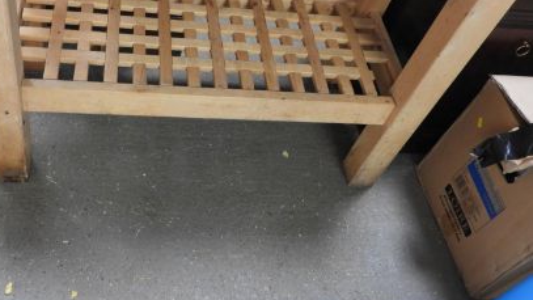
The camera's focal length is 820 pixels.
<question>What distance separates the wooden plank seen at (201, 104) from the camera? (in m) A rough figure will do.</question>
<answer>2.09 m</answer>
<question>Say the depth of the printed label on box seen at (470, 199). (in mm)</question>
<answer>2312 mm</answer>
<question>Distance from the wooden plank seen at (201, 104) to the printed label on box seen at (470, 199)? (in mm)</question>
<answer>837 mm</answer>
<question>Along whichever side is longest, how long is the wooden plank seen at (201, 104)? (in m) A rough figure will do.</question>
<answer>0.93 m</answer>
